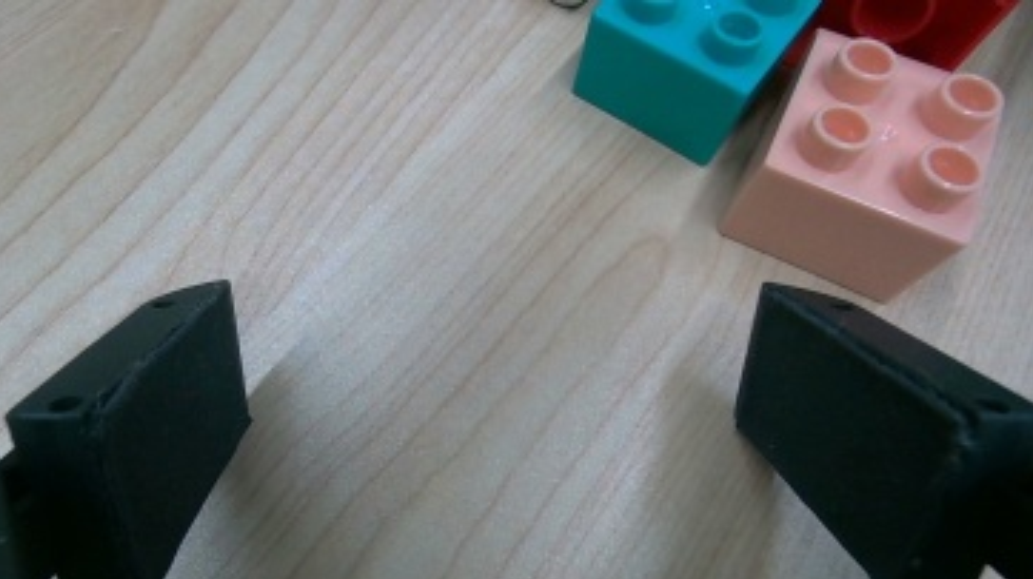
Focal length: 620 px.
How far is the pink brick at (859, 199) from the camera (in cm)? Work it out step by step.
Real size ~ 4.0 cm
Edges: (824, 279), (920, 62)
Size in the image = sqrt((920 - 824)**2 + (279 - 62)**2) = 237 px
Distance = focal length * real size / size in the image = 620 * 4.0 / 237 = 10.5 cm
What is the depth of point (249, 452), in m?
0.10
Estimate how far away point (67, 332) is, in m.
0.11
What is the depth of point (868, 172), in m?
0.10
